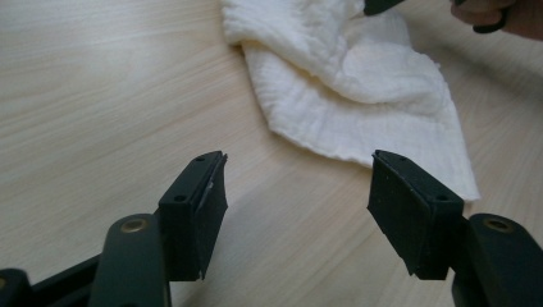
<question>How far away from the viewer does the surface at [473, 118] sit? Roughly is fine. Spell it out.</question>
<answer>nine inches</answer>
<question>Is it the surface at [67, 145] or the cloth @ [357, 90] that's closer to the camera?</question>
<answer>the surface at [67, 145]</answer>
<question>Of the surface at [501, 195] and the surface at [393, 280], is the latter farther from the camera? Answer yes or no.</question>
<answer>no</answer>
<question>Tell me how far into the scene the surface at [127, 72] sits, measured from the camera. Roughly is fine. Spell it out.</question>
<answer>six inches</answer>
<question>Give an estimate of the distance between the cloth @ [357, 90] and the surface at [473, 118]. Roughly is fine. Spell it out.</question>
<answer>five inches</answer>
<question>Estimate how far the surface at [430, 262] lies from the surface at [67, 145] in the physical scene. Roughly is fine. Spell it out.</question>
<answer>six inches</answer>
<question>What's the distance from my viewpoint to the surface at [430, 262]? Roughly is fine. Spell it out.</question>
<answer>three inches</answer>
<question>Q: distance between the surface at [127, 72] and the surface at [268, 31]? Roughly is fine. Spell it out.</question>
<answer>four inches</answer>
